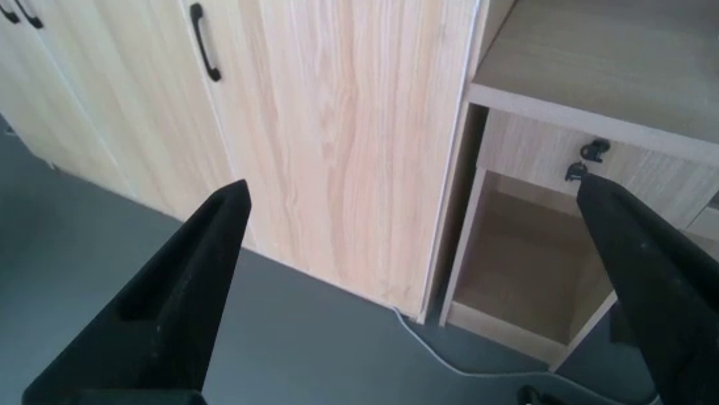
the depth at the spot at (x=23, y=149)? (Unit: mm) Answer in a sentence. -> The camera sees the spot at (x=23, y=149) at a depth of 1602mm.
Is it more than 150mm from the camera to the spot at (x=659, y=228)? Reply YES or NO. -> NO
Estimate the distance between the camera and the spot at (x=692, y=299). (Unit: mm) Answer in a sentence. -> The spot at (x=692, y=299) is at a depth of 81mm.
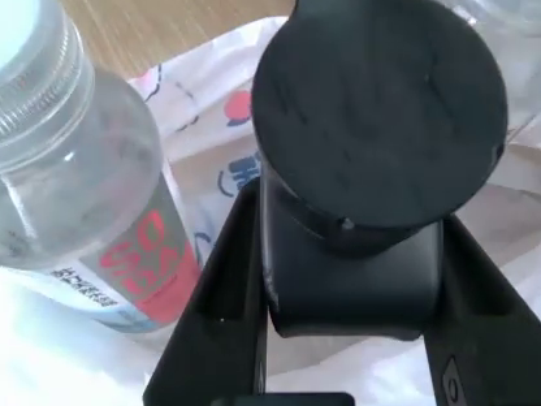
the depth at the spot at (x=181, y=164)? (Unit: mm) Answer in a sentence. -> The camera sees the spot at (x=181, y=164) at a depth of 267mm.
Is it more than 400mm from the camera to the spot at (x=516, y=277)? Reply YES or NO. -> NO
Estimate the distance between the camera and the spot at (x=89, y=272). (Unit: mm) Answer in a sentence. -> The spot at (x=89, y=272) is at a depth of 108mm.
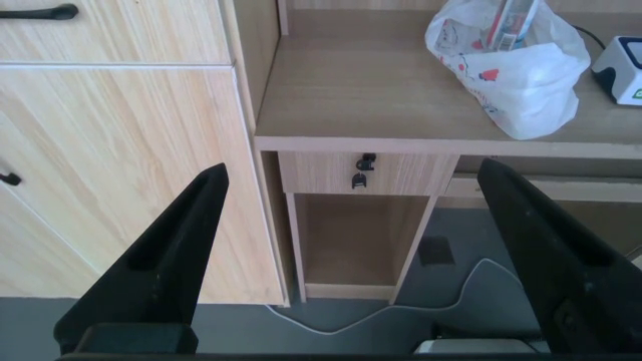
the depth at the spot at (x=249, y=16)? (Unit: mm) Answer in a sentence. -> The camera sees the spot at (x=249, y=16) at a depth of 428mm.
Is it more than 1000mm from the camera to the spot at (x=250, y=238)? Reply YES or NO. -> NO
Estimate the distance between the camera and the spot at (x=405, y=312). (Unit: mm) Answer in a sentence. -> The spot at (x=405, y=312) is at a depth of 1018mm.
